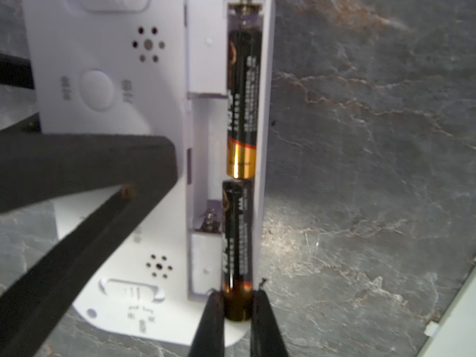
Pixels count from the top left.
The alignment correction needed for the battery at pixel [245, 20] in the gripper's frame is 0.3 centimeters to the right and 8.7 centimeters up.
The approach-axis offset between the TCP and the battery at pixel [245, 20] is 2.0 centimeters.
